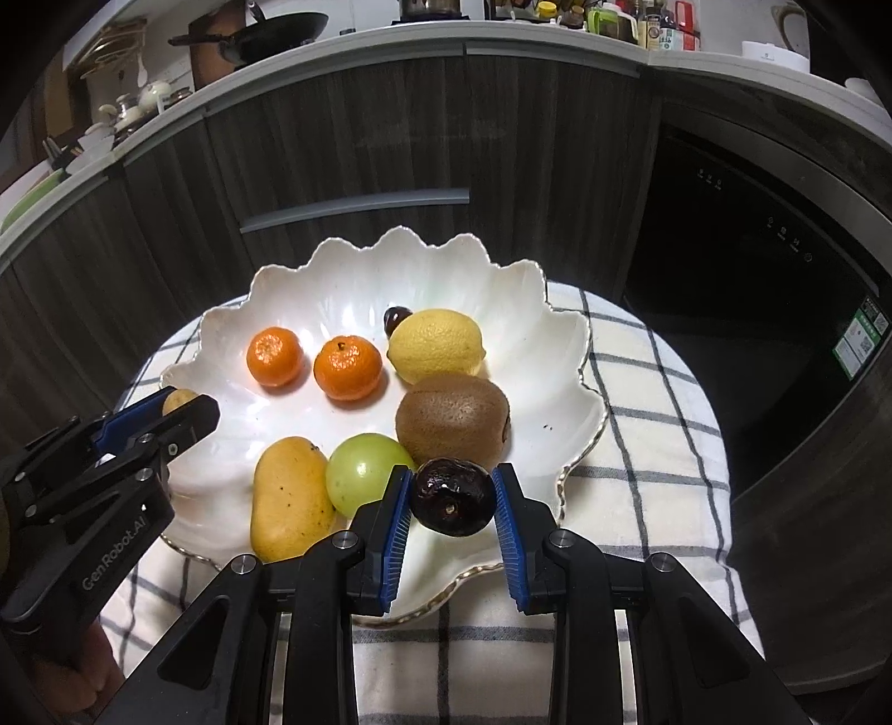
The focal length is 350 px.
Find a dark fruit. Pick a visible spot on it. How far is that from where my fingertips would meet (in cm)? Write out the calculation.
Where the fingertips would meet: at (454, 479), depth: about 12.9 cm
Dark fruit: at (453, 496), depth: about 10.6 cm
Forward = object depth - fingertip depth = 10.6 - 12.9 = -2.3 cm
Right of the fingertips: about 0.0 cm
Down from the fingertips: about -0.1 cm
Straight-line distance = sqrt(forward^2 + right^2 + down^2) = sqrt((-2.3)^2 + 0.0^2 + (-0.1)^2) = 2.3 cm
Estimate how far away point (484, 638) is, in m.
0.145
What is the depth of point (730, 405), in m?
0.417
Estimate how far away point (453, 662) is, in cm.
13.7
